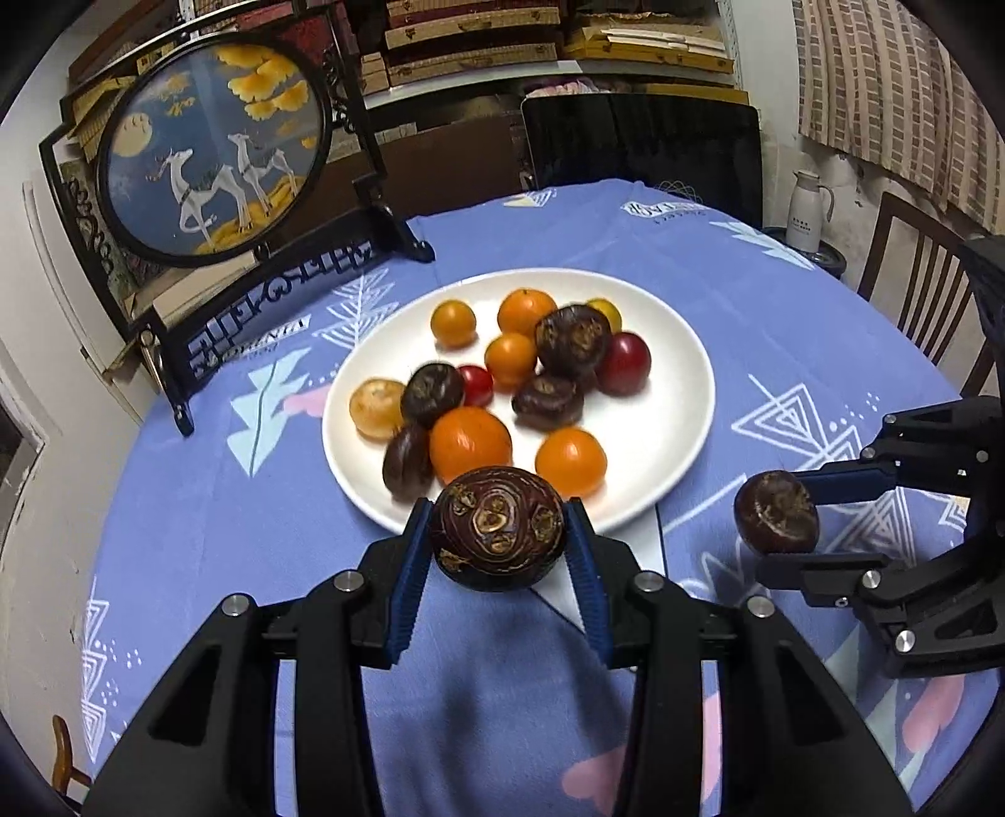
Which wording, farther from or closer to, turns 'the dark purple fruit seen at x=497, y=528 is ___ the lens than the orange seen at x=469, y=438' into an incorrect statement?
farther from

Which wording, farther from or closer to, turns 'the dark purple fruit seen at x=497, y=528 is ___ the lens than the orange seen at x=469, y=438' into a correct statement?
closer to

